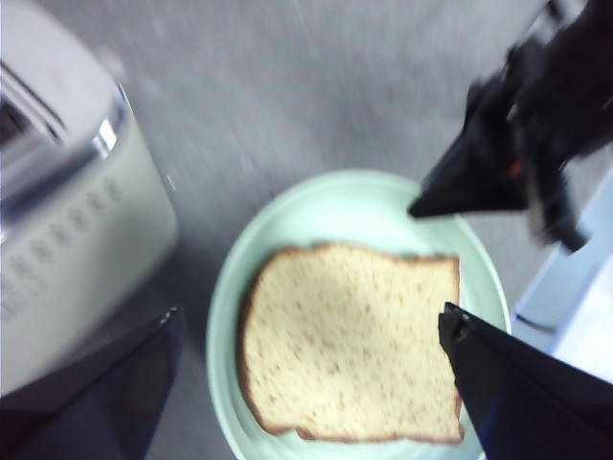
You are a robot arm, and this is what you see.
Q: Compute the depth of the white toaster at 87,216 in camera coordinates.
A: 26.8 centimetres
